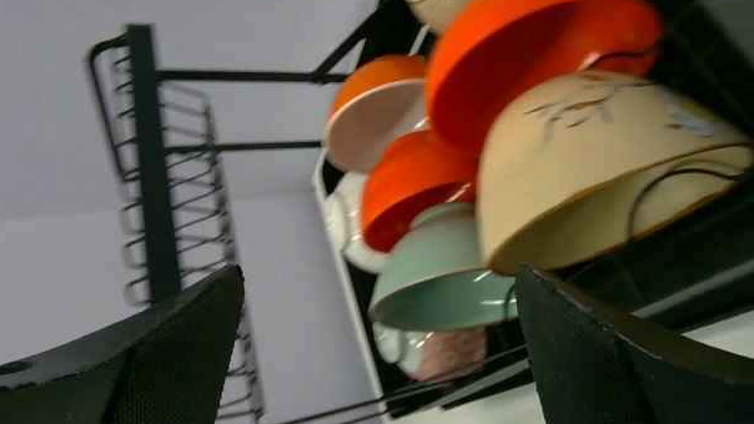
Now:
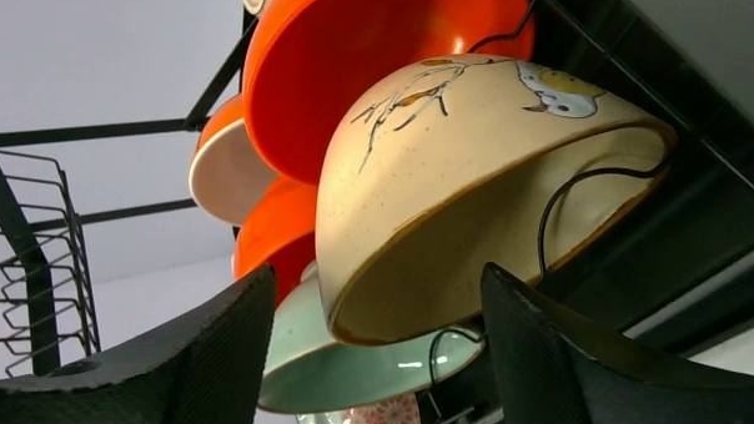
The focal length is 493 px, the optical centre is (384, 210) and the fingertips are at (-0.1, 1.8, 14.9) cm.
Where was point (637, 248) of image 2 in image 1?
[705, 231]
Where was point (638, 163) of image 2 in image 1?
[725, 169]
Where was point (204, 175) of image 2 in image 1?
[337, 127]
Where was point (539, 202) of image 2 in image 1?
[637, 187]
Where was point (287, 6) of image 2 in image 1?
[482, 25]
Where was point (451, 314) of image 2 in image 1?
[548, 264]
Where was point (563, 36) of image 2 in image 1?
[677, 58]
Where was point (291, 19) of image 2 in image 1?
[485, 36]
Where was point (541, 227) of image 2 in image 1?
[634, 205]
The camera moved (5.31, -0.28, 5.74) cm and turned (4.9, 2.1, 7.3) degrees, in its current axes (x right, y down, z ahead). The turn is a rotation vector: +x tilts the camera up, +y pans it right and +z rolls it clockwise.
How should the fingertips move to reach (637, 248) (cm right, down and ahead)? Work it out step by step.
Same point in image 1: (705, 231)
Lens distortion: small
Without the rotation = (705, 231) rotated by (-4.9, -2.1, -7.3) degrees = (684, 233)
Parallax in x = 684 − 637 = 47 px
Pixels from centre = 684 − 384 = 300 px
Depth = (focal length × move right − pixels from centre × move ahead) / parallax = (493 × 5.31 − 300 × 5.74) / 47 = (2617.83 − 1722) / 47 = 895.83 / 47 = 19.1 cm
Right of the camera = (x − centre x) × depth / focal length = (637 − 384) × 19.1 / 493 = 9.8 cm
Down from the camera = (y − centre y) × depth / focal length = (248 − 210) × 19.1 / 493 = 1.5 cm
Offset = (right, down, depth) − fingertips = (9.8, 1.5, 19.1) − (-0.1, 1.8, 14.9) = (9.9, -0.3, 4.2) cm
Between the fingers? no
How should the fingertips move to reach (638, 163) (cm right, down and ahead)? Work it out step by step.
Same point in image 1: (725, 169)
Lens distortion: small
Without the rotation = (725, 169) rotated by (-4.9, -2.1, -7.3) degrees = (692, 171)
Parallax in x = 692 − 638 = 54 px
Pixels from centre = 692 − 384 = 308 px
Depth = (focal length × move right − pixels from centre × move ahead) / parallax = (493 × 5.31 − 308 × 5.74) / 54 = (2617.83 − 1767.92) / 54 = 849.91 / 54 = 15.7 cm
Right of the camera = (x − centre x) × depth / focal length = (638 − 384) × 15.7 / 493 = 8.1 cm
Down from the camera = (y − centre y) × depth / focal length = (163 − 210) × 15.7 / 493 = -1.5 cm
Offset = (right, down, depth) − fingertips = (8.1, -1.5, 15.7) − (-0.1, 1.8, 14.9) = (8.2, -3.3, 0.8) cm
Between the fingers? no
